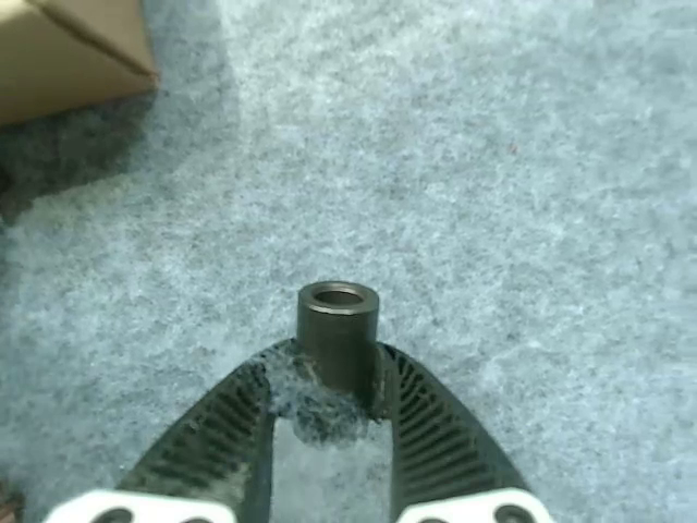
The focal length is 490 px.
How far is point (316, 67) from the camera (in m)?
0.142
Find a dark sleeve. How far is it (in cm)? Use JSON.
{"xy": [338, 316], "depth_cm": 10.2}
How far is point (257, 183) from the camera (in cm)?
14.5
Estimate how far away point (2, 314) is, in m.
0.154
